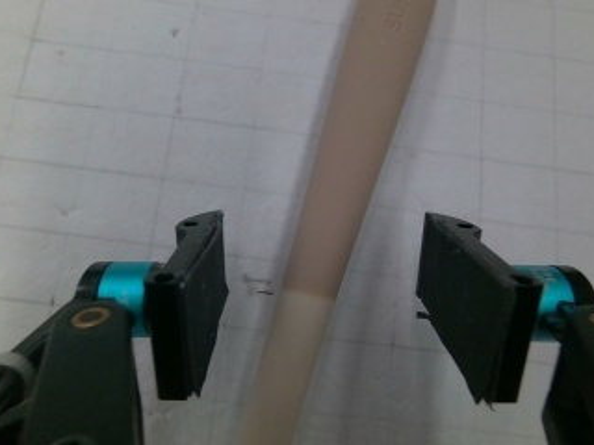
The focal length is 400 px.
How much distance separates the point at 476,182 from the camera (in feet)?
0.405

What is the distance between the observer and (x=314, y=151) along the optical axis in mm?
121

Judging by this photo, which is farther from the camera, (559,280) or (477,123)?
(477,123)

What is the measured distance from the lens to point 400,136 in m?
0.124

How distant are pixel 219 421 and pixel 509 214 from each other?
102 millimetres

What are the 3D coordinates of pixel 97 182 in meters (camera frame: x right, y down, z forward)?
(-0.058, -0.011, 0.114)

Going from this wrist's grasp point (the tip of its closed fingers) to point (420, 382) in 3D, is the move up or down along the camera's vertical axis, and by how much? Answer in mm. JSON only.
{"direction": "down", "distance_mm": 36}

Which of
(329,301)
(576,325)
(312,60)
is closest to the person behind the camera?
(576,325)

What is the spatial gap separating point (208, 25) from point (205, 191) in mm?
55

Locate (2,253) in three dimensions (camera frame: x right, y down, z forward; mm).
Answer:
(-81, 8, 108)

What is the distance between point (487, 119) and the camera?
12.8cm

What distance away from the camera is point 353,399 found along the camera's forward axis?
10.9cm

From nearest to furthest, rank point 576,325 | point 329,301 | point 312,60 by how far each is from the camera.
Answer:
point 576,325
point 329,301
point 312,60

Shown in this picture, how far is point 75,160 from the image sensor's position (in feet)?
0.376

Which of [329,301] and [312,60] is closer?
[329,301]

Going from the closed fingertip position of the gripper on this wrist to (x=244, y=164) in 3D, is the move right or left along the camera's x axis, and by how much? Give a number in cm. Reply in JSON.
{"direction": "left", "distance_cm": 2.2}

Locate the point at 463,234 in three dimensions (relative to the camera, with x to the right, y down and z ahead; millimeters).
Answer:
(35, 3, 85)

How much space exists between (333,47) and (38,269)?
11.0 centimetres

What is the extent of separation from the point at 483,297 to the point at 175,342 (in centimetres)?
5.5

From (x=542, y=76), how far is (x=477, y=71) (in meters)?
0.022

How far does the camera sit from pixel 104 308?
0.067 metres

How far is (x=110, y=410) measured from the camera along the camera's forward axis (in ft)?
0.156

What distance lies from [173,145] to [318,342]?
0.228 feet

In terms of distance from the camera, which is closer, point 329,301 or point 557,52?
point 329,301

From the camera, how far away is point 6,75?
0.387 feet

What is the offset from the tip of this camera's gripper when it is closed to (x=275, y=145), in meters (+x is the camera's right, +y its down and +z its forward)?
(-0.012, -0.031, 0.007)

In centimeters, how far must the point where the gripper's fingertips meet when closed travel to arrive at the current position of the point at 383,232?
2.0
